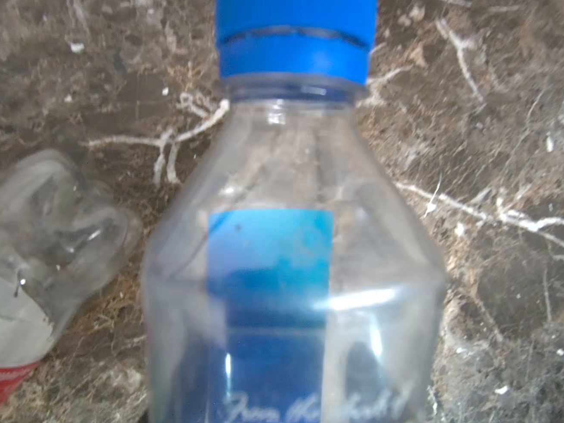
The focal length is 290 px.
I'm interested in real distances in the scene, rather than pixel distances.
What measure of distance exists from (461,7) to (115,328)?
0.331 meters

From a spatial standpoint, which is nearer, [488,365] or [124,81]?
[124,81]

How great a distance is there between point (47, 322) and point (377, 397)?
130 millimetres

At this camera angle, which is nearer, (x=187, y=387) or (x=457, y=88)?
(x=187, y=387)

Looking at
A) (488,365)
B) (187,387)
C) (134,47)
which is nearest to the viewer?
(187,387)

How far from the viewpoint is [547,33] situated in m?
0.248

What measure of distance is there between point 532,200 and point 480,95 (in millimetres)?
86

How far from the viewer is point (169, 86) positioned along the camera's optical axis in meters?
0.177

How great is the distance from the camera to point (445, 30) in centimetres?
22.6

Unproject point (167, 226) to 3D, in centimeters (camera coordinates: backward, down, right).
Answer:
(-5.9, 0.3, -2.3)

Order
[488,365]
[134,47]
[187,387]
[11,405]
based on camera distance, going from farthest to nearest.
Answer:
1. [488,365]
2. [134,47]
3. [11,405]
4. [187,387]

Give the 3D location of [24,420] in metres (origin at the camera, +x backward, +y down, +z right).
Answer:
(-0.148, 0.098, -0.130)

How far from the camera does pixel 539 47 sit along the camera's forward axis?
245 millimetres

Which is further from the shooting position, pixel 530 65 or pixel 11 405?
pixel 530 65

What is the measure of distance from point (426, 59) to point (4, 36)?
0.281m

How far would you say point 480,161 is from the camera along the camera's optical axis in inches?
8.70

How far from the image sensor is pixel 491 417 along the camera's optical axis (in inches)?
8.02

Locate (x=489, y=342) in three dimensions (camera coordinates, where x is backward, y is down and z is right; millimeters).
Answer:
(-209, 84, 144)

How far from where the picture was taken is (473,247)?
21.3 centimetres

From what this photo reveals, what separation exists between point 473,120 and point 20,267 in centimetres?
28.7

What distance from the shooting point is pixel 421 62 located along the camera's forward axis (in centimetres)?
21.9

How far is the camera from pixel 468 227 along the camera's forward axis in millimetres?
213

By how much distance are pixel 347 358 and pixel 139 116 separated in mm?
177
